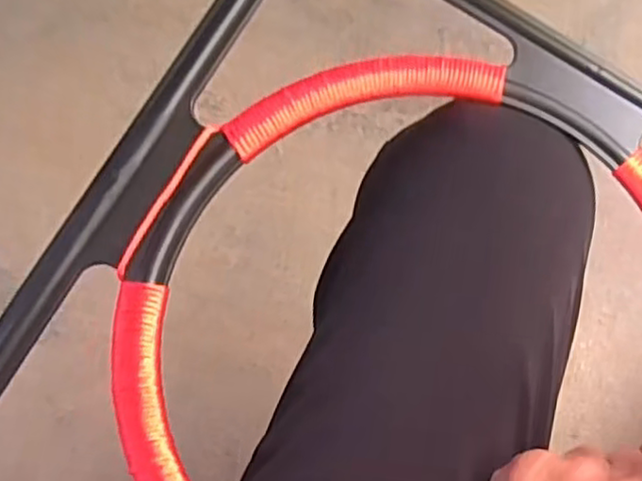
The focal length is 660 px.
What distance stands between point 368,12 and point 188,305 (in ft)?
1.400

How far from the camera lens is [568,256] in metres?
0.297

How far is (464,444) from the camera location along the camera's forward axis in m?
0.266

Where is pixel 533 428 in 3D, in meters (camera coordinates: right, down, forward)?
(0.101, 0.089, 0.291)

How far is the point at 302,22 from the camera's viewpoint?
0.888 m

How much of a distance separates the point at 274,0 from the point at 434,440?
0.726 metres

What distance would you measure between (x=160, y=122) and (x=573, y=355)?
582 mm

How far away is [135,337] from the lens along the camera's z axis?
0.302m

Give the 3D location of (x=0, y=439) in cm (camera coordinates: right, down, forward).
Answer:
(-33.5, 22.5, 78.5)

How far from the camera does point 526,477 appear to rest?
0.239m

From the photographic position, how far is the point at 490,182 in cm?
29.0

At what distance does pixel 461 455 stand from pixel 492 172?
125 mm

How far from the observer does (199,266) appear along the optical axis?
0.818 meters

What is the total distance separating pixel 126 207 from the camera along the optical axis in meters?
0.315

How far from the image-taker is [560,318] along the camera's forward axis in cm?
29.4

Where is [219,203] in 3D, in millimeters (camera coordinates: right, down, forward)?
(-105, -34, 831)
